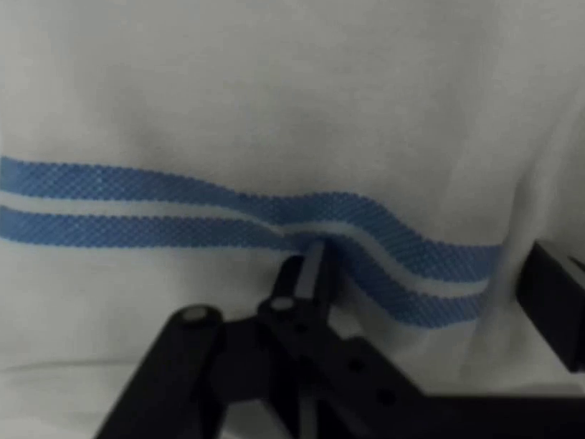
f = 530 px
I'd like the distance from the camera to point (499, 194). Tell me briefly.
0.144 metres.
Need depth of point (335, 271) from the camera. Tell me briefly.
0.156 metres, roughly.
does the camera sit more than 0.07 metres from point (139, 79)
Write 1 for yes and 0 for no.
1
